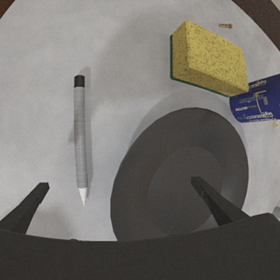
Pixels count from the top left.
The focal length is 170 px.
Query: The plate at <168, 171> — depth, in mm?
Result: 174 mm
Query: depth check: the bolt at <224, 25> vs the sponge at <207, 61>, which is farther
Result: The bolt
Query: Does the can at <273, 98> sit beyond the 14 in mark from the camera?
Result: No
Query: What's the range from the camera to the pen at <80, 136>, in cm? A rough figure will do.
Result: 14 cm
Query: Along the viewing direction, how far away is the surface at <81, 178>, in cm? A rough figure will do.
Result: 14 cm
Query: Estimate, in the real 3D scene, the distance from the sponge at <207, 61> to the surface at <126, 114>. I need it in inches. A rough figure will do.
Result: 4 in
